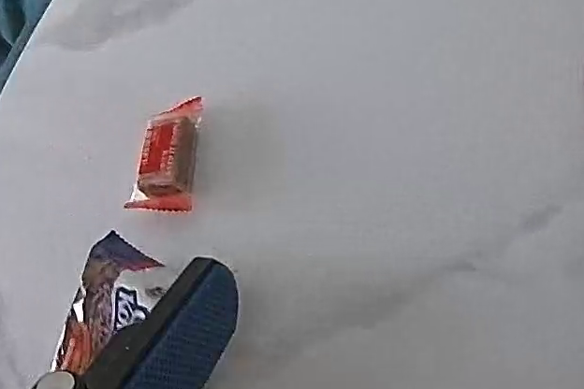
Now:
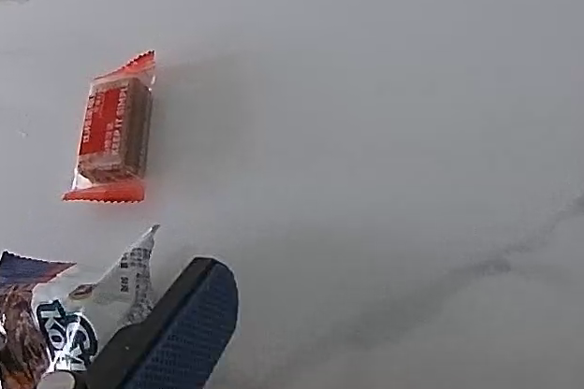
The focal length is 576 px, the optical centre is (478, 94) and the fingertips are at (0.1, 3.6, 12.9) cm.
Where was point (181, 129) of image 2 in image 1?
[223, 158]
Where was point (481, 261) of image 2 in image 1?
[451, 263]
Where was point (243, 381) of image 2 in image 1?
[255, 352]
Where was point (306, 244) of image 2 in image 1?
[314, 248]
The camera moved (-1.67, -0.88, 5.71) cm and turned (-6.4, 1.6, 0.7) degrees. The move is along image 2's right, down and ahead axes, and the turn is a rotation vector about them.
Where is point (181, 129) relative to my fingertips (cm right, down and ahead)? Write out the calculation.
Same point in image 1: (223, 158)
Lens distortion: too large to triangulate
Depth ≈ 20.0 cm
Right of the camera ≈ -11.4 cm
Down from the camera ≈ 1.4 cm
Offset = (right, down, depth) − fingertips = (-11.4, 1.4, 20.0) − (0.1, 3.6, 12.9) = (-11.5, -2.2, 7.1) cm
Between the fingers? no
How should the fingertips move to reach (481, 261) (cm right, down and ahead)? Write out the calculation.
Same point in image 1: (451, 263)
Lens distortion: small
With the camera's turn undone = (451, 263) rotated by (6.4, -1.6, -0.7) degrees = (437, 196)
Parallax in y = 196 − 261 = -65 px
Pixels from centre = 196 − 94 = 102 px
Depth = (focal length × move down − pixels from centre × move ahead) ÷ parallax = (576 × (-0.88) − 102 × 5.71) ÷ (-65) = (-506.88 − 582.42) ÷ (-65) = -1089.3 ÷ (-65) = 16.8 cm
Right of the camera = (x − centre x) × depth ÷ focal length = (481 − 478) × 16.8 ÷ 576 = 0.1 cm
Down from the camera = (y − centre y) × depth ÷ focal length = (261 − 94) × 16.8 ÷ 576 = 4.9 cm
Offset = (right, down, depth) − fingertips = (0.1, 4.9, 16.8) − (0.1, 3.6, 12.9) = (0.0, 1.3, 3.9) cm
Between the fingers? no
